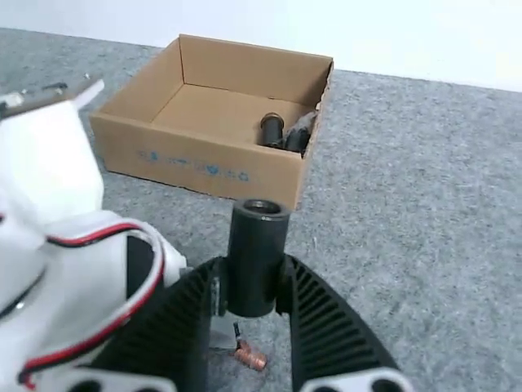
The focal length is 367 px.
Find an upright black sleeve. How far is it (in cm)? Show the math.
Position in the image: (254, 249)
Endpoints: (227, 253), (281, 262)
Span in pixels = √((281 - 227)² + (262 - 253)²) = 55 px
Real span ≈ 1.9 cm
Distance = focal length × real span / span in pixels = 367 × 1.9 / 55 = 12.7 cm
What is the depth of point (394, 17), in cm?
38.3
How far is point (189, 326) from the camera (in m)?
0.092
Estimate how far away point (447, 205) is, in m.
0.274
